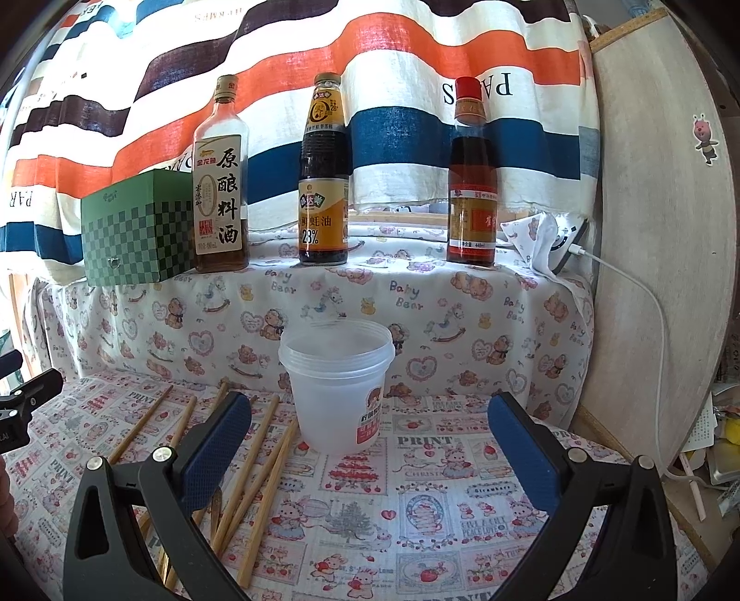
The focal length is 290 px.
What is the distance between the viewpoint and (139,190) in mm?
221

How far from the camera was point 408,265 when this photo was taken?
0.310 m

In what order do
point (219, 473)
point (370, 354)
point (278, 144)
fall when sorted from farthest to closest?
1. point (278, 144)
2. point (370, 354)
3. point (219, 473)

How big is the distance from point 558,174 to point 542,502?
38.9cm

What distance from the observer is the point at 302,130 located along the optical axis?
0.992 ft

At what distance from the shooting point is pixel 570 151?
0.873 feet

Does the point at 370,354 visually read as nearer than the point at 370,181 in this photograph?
Yes

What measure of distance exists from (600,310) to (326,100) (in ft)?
1.365

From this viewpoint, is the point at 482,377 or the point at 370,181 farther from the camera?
the point at 482,377

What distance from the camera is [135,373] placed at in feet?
1.037

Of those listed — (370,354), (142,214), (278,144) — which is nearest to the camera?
(370,354)

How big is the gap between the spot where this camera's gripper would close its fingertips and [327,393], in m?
0.088

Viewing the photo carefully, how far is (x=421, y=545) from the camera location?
0.460ft

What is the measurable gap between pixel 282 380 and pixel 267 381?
0.020 metres

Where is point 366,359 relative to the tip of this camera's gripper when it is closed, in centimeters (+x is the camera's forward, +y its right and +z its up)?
(7.7, -0.4, 0.1)

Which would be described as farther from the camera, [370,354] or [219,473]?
[370,354]

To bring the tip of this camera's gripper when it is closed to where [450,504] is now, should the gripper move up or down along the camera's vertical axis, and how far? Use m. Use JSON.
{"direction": "down", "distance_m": 0.111}

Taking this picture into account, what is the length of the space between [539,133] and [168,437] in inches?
21.15

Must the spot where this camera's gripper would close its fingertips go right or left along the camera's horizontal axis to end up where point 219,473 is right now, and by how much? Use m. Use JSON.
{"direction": "left", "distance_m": 0.049}

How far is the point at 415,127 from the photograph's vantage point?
250 millimetres

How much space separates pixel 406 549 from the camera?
138mm

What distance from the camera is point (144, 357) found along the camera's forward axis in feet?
1.000

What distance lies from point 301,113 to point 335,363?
0.311 meters

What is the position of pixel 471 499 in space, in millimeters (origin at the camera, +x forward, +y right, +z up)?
(177, 80, -148)

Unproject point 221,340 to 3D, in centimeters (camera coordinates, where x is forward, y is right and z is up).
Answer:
(30.2, -17.6, -3.4)

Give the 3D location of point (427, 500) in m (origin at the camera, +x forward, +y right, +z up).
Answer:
(0.181, 0.044, -0.146)

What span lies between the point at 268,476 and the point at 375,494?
90 millimetres
